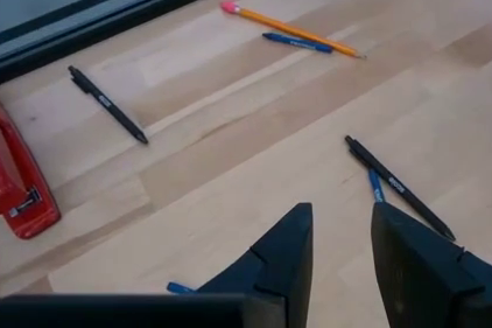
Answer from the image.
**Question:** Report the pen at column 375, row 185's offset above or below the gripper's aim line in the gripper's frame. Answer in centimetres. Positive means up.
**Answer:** -9.6

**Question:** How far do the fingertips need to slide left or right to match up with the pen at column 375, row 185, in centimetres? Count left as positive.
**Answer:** -6.1

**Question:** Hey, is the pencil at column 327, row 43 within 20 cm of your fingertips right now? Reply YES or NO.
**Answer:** NO.

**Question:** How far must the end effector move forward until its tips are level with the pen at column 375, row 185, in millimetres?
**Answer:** 248

